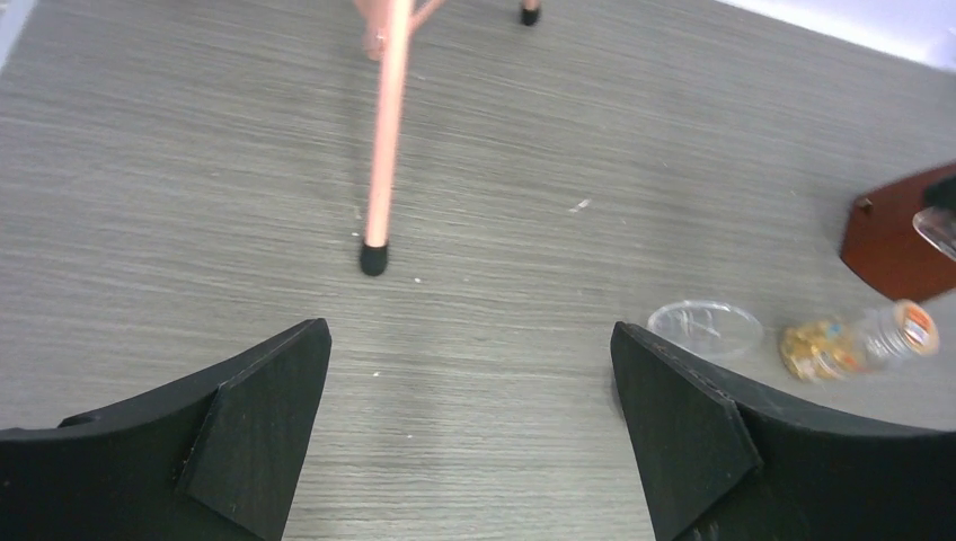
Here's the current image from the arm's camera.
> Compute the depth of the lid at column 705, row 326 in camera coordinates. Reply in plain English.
Somewhere near 409 millimeters.
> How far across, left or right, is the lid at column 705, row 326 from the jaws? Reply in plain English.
195 millimeters to the right, more or less.
